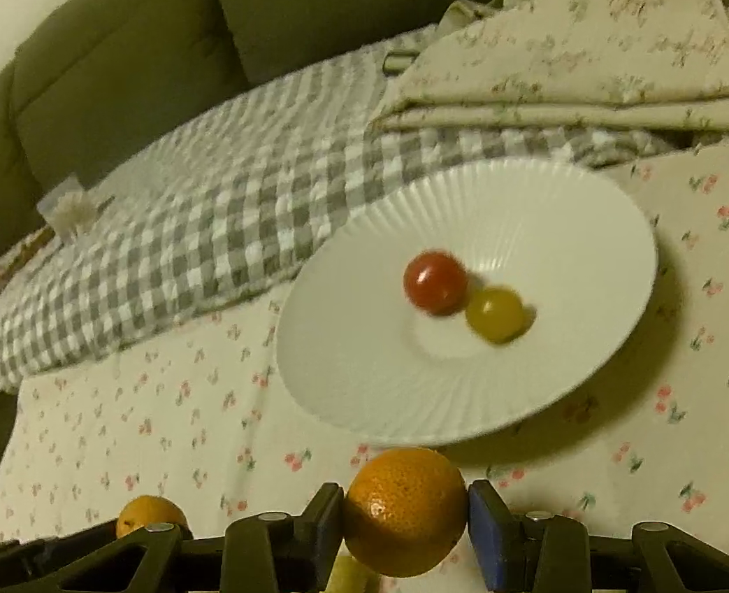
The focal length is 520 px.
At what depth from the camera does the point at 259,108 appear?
2.273 ft

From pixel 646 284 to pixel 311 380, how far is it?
170mm

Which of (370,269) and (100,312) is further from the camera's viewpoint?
(100,312)

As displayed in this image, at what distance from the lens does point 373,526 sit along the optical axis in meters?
0.121

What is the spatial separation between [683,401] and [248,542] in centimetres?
19.5

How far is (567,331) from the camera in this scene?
23.3 centimetres

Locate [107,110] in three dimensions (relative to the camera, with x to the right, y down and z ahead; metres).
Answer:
(-0.502, -0.377, 0.890)

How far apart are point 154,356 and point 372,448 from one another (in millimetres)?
262

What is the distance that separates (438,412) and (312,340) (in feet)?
0.323

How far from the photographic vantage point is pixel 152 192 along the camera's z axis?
1.870ft

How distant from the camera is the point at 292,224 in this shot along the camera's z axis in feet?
1.314

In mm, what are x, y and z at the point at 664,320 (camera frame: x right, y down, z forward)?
(148, 8, 228)

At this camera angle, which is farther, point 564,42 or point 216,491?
point 564,42

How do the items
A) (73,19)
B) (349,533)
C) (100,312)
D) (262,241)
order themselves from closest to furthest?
1. (349,533)
2. (262,241)
3. (100,312)
4. (73,19)

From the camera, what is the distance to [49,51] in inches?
35.58

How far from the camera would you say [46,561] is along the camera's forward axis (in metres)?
0.175

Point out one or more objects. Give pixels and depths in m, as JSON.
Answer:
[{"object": "red tomato", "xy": [435, 280], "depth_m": 0.287}, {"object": "plate", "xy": [378, 389], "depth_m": 0.260}, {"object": "yellow-green tomato", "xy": [497, 313], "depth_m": 0.256}, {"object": "pale yellow fruit", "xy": [347, 584], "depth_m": 0.194}]

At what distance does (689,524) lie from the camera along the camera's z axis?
0.513 feet
